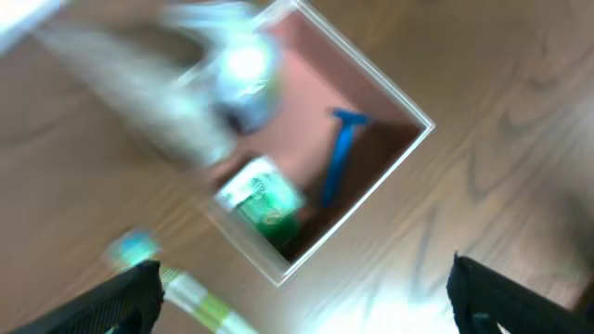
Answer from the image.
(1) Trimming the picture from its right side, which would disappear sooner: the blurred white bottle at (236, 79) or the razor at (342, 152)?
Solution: the razor
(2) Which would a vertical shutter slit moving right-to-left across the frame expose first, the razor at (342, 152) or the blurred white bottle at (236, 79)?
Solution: the razor
